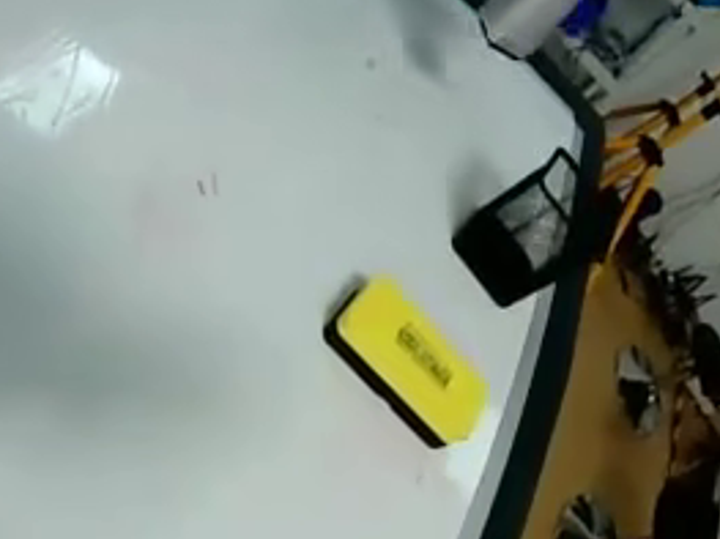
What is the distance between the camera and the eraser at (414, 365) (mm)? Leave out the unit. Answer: 341
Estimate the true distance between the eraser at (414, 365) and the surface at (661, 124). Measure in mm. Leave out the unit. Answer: 2094
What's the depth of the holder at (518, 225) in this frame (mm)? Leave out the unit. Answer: 420
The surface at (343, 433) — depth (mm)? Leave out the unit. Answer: 321
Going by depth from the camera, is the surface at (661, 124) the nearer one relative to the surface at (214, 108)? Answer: No
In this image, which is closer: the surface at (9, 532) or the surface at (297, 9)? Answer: surface at (9, 532)
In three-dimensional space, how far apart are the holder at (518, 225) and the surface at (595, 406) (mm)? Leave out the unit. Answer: 1719
